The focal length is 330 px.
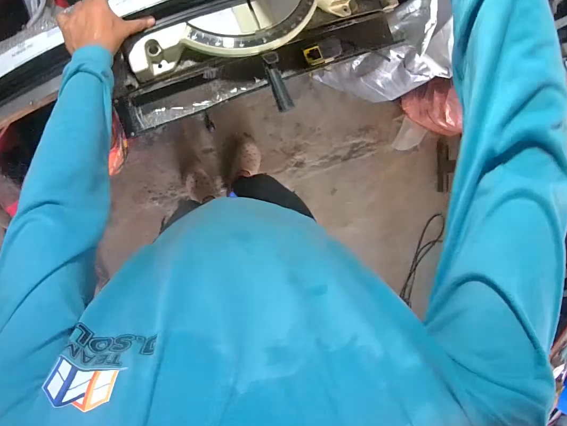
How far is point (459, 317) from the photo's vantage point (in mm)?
217

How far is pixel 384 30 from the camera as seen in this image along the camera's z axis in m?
0.671

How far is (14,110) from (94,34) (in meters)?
0.228

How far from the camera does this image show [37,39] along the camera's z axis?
34.6 cm

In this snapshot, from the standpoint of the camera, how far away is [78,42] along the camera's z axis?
34.8 cm

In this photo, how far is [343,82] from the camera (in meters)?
1.209

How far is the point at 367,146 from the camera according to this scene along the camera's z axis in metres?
1.454

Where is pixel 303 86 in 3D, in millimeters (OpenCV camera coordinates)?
(100, -549, 1368)

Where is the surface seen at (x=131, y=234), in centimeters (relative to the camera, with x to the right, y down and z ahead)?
(-68.9, 11.9, 139.1)

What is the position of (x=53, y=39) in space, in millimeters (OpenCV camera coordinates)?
(-346, -254, 352)

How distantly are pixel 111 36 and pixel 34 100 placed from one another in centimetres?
20.1

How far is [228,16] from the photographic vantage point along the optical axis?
48.3 cm

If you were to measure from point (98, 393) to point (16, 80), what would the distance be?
54.0 cm

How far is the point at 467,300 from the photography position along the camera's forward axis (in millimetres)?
212

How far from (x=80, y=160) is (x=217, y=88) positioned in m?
0.374

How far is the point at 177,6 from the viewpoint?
42.7 cm
